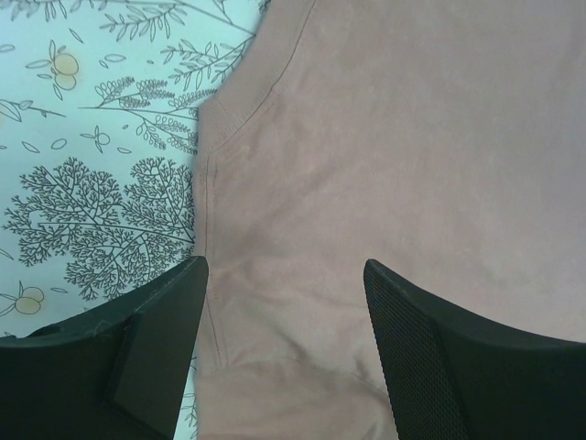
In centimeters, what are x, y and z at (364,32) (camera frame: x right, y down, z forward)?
(4.7, -11.4, 21.3)

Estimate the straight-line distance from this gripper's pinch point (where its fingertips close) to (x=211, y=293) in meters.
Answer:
0.079

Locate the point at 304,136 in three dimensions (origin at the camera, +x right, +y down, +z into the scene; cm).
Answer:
(1.1, -5.2, 21.3)

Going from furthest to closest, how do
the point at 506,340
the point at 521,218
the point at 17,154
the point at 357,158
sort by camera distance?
the point at 521,218, the point at 357,158, the point at 17,154, the point at 506,340

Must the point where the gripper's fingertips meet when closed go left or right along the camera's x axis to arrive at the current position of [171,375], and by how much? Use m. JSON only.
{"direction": "left", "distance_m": 0.033}

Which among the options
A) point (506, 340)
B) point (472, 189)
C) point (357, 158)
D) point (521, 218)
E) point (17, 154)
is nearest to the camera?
point (506, 340)

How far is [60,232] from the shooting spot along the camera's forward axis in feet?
0.591

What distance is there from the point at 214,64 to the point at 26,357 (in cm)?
17.4

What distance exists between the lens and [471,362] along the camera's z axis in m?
0.063

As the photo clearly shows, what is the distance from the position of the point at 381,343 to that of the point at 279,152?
0.126 m

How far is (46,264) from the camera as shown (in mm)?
180

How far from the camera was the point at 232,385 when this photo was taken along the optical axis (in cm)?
22.6

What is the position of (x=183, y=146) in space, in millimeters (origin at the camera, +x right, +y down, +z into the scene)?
(-55, -41, 192)

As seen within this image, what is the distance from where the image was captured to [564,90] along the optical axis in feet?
0.901

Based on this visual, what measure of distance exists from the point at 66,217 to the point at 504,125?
11.52 inches

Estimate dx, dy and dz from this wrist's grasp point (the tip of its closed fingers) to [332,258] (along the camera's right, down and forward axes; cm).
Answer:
(3.2, 0.5, 8.5)

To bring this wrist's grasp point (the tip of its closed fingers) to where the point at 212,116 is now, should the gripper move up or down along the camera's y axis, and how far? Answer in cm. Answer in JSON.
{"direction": "up", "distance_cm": 7.5}

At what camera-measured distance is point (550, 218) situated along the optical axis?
0.296 meters

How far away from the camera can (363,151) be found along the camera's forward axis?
8.95 inches

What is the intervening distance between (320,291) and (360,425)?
4.59 inches

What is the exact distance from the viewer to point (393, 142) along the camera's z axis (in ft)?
0.766

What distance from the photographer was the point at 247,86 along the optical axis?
0.197 metres

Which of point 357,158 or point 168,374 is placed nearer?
point 168,374

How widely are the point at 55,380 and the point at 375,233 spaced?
0.211 m

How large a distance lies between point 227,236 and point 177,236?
28 millimetres

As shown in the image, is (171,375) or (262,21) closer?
(171,375)
